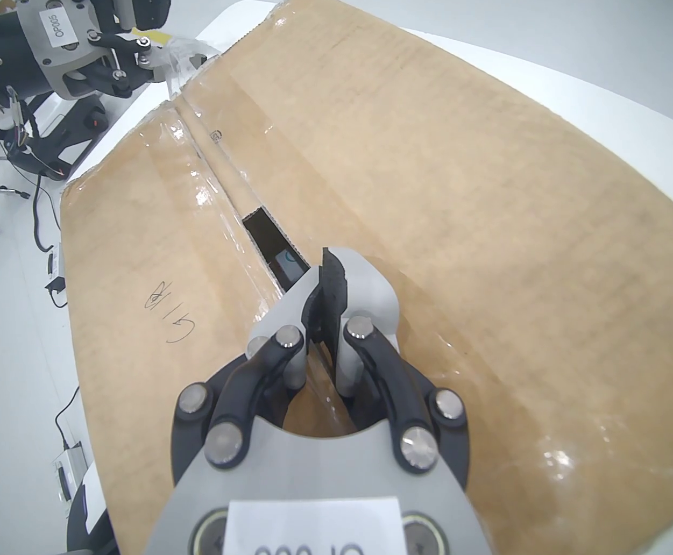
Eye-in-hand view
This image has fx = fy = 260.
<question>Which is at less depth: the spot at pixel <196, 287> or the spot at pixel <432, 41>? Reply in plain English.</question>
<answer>The closer one is the spot at pixel <196, 287>.</answer>
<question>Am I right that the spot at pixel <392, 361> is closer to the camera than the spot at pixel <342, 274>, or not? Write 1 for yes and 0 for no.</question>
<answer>1</answer>
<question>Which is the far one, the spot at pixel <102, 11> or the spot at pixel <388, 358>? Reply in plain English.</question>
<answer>The spot at pixel <102, 11> is the more distant one.</answer>
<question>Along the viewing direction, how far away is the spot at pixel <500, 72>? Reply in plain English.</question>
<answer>That's 28.6 cm.</answer>
